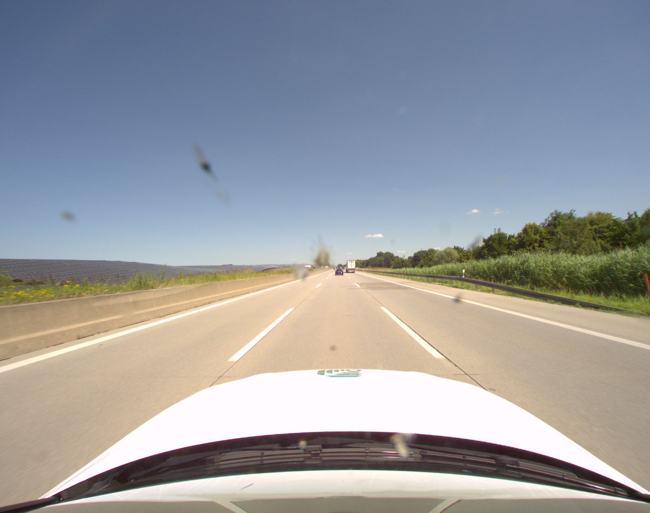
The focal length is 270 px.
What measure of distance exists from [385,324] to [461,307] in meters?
4.32

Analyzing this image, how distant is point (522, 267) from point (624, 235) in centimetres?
2124

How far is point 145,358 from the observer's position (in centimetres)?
489

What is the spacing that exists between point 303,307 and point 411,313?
4.13 metres

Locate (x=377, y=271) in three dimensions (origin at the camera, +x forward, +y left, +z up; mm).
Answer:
(62933, -12479, -3486)

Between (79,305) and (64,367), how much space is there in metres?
2.85

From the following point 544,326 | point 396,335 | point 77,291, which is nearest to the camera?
point 396,335

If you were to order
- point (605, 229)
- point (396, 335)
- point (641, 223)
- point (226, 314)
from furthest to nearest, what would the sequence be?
point (605, 229)
point (641, 223)
point (226, 314)
point (396, 335)

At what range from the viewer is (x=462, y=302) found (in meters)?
11.1

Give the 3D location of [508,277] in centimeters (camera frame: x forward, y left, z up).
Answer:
(1965, -1371, -158)

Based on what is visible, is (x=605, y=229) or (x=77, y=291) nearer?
(x=77, y=291)

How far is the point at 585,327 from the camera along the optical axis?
6238mm

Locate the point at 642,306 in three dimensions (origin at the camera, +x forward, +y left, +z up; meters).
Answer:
(7.94, -9.79, -1.54)

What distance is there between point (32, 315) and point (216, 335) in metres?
3.46

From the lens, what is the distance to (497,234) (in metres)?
54.2

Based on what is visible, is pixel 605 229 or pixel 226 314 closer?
pixel 226 314

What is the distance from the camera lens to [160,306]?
9.48 meters

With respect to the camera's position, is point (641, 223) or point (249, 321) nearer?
point (249, 321)

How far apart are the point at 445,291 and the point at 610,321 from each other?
9453mm

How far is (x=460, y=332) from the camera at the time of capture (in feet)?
19.7

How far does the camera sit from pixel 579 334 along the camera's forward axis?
5.62 meters

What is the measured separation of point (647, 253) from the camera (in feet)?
36.3

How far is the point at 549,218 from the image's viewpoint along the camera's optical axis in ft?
144
